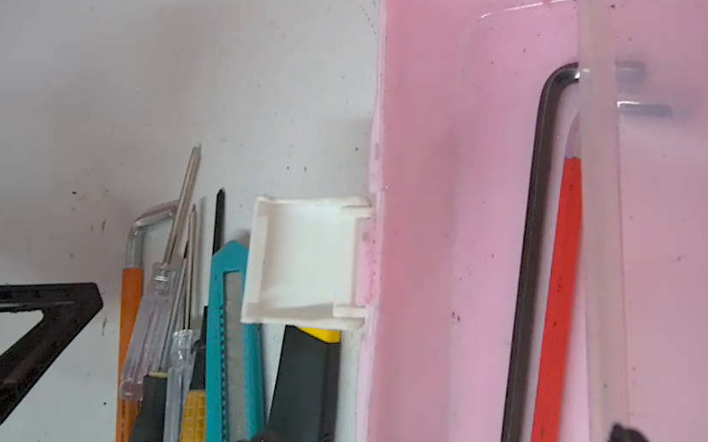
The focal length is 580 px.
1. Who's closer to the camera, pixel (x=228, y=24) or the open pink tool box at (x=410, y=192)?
From the camera's viewpoint, the closer of pixel (x=228, y=24) and the open pink tool box at (x=410, y=192) is the open pink tool box at (x=410, y=192).
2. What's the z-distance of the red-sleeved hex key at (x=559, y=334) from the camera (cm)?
In this image, the depth of the red-sleeved hex key at (x=559, y=334) is roughly 24.7cm.
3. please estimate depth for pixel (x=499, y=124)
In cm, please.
The estimated depth of pixel (x=499, y=124) from the camera is 27.6cm.
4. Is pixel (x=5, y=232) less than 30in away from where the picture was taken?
Yes.
